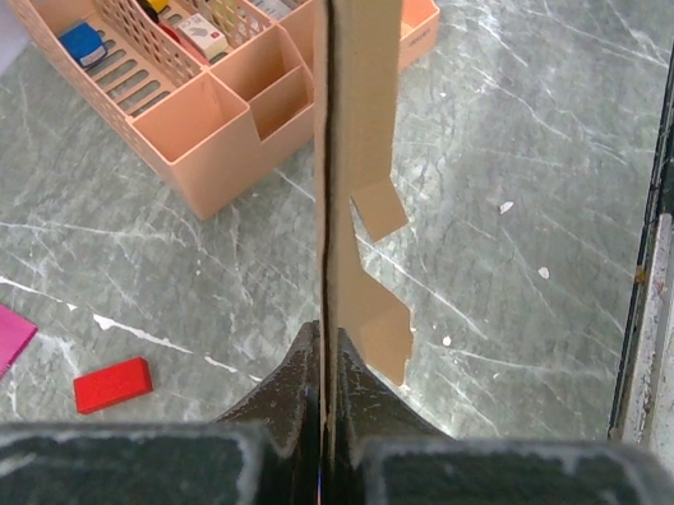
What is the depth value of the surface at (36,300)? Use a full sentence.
The camera sees the surface at (36,300) at a depth of 44.8 centimetres.
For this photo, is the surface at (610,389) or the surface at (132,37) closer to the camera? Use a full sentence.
Of the two, the surface at (610,389) and the surface at (132,37), the one nearest the camera is the surface at (610,389).
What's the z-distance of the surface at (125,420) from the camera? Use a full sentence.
Seen from the camera, the surface at (125,420) lies at a depth of 39.5 centimetres.
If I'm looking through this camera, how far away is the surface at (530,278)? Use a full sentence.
In this image, the depth of the surface at (530,278) is roughly 43.0 centimetres.
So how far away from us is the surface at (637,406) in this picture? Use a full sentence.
In this image, the depth of the surface at (637,406) is roughly 37.7 centimetres.
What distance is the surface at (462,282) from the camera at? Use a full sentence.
Judging by eye, the surface at (462,282) is 43.2 centimetres from the camera.
